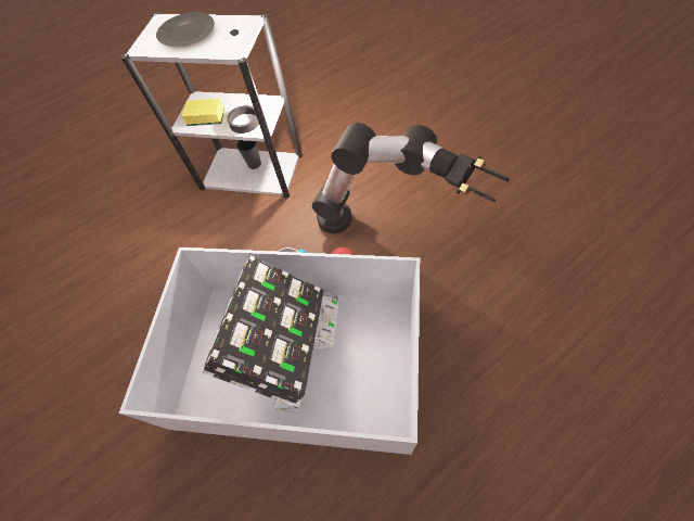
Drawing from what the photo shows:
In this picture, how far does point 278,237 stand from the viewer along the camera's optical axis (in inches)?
50.72

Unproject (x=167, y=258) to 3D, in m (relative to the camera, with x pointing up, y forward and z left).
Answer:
(0.005, 1.282, 0.565)

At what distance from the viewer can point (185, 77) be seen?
124.1 cm

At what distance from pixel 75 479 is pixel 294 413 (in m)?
0.543

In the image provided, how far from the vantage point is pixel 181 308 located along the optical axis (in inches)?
40.89

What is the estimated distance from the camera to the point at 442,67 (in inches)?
64.73

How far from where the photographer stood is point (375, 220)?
1288mm

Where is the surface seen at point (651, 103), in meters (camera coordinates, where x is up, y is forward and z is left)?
(0.557, 1.446, -1.081)

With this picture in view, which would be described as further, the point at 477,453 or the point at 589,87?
the point at 589,87

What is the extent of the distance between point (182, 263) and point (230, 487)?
1.793 ft

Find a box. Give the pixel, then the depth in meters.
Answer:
(267, 333), 0.864 meters

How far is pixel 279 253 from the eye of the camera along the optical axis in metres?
0.993

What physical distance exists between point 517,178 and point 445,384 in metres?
0.725

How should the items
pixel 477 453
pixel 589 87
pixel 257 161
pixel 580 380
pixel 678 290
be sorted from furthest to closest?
pixel 589 87
pixel 257 161
pixel 678 290
pixel 580 380
pixel 477 453

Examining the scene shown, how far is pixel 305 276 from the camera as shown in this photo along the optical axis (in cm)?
107.9

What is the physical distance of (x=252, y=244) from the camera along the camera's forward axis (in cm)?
128.2

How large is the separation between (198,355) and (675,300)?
1280mm

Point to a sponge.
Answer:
[203,112]

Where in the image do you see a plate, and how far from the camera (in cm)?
[184,28], 103.0 cm
